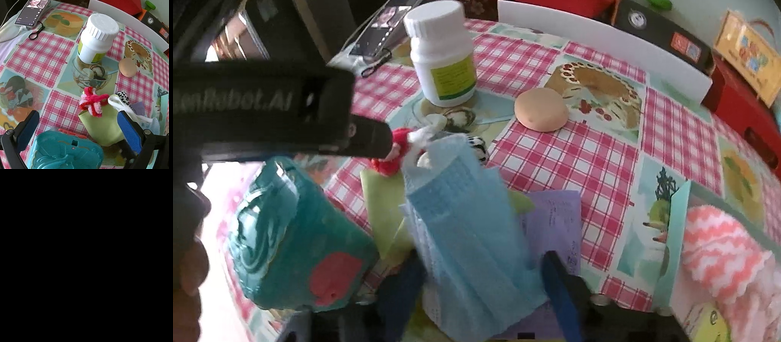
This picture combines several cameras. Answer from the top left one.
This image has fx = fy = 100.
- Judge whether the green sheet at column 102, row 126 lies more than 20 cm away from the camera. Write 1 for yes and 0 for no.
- 0
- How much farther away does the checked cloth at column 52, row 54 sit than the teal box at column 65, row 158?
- 12.0 cm
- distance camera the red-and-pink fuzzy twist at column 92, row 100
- 14.2 cm
